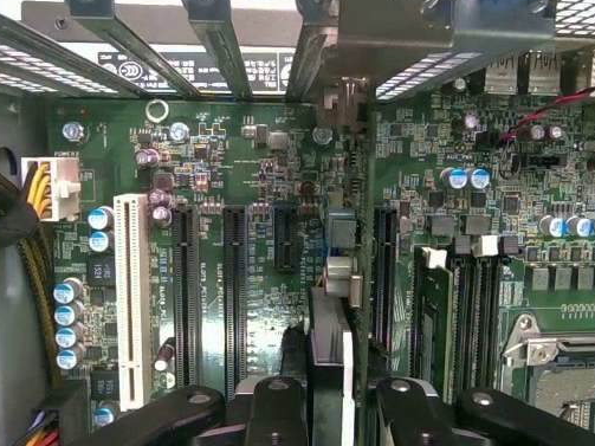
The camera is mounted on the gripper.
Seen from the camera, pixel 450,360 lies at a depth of 19.2 centimeters.
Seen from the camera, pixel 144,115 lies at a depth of 18.7 centimeters.
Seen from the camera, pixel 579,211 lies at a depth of 20.2 centimeters.
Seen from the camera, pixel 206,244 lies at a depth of 19.5 centimeters.
